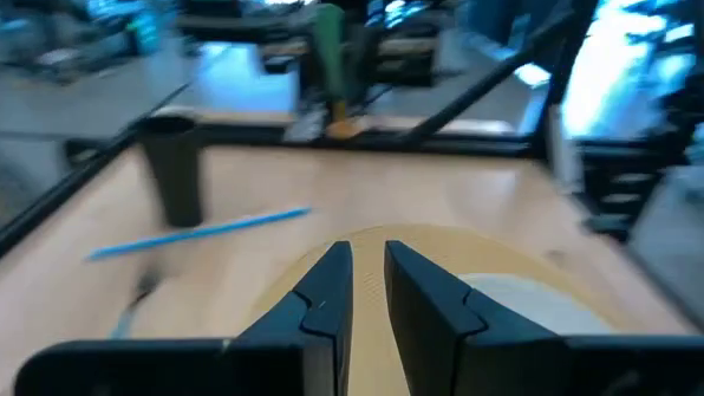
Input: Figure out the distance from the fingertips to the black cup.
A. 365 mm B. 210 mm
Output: A.
